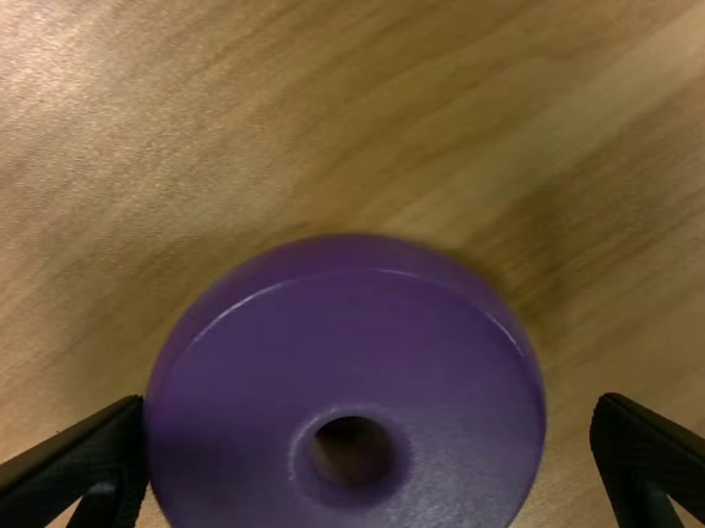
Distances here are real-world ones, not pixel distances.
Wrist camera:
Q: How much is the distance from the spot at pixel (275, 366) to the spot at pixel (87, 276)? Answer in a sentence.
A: As the crow flies, the spot at pixel (275, 366) to the spot at pixel (87, 276) is 4.5 cm.
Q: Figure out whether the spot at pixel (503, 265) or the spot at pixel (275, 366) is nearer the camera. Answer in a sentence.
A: In the comparison between the spot at pixel (275, 366) and the spot at pixel (503, 265), the closer to the camera is the spot at pixel (275, 366).
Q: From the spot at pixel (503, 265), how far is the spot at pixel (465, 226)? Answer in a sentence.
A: The Euclidean distance from the spot at pixel (503, 265) to the spot at pixel (465, 226) measures 1.3 cm.
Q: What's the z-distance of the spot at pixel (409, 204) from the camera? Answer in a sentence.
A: Seen from the camera, the spot at pixel (409, 204) lies at a depth of 9.4 cm.
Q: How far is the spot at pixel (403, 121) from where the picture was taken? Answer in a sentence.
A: From the lens, the spot at pixel (403, 121) is about 8.9 cm away.
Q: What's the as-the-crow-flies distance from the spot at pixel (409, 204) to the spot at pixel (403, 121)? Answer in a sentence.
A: As the crow flies, the spot at pixel (409, 204) to the spot at pixel (403, 121) is 1.6 cm.
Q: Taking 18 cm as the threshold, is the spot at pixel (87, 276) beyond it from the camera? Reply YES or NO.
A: NO
